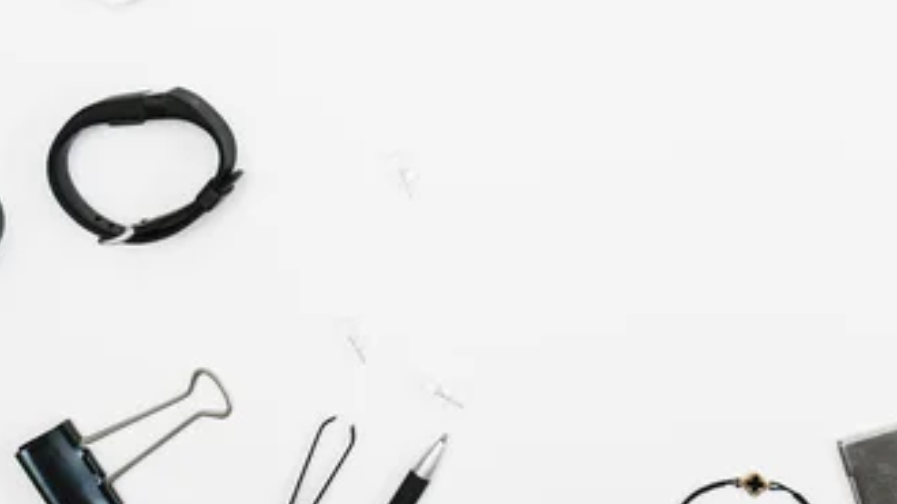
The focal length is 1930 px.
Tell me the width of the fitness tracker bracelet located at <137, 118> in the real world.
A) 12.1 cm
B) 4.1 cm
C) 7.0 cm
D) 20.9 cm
C) 7.0 cm

